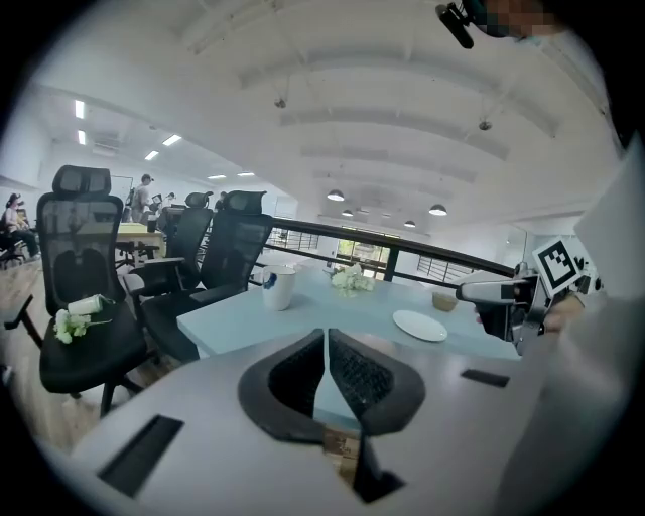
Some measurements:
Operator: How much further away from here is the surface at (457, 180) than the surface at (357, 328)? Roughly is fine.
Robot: 294 centimeters.
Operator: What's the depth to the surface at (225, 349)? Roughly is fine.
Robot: 19 centimeters.
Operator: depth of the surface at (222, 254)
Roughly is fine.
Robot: 85 centimeters.
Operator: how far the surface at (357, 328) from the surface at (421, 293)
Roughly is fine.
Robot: 55 centimeters.
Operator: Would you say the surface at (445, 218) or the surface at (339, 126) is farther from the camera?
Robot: The surface at (445, 218).
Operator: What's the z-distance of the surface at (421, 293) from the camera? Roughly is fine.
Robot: 68 centimeters.
